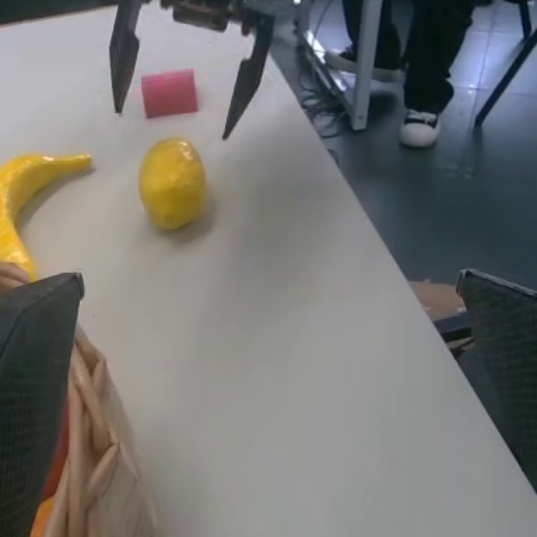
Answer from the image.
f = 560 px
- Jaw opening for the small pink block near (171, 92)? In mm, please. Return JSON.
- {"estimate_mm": 46}
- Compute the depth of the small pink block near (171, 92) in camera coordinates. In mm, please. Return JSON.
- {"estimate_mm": 484}
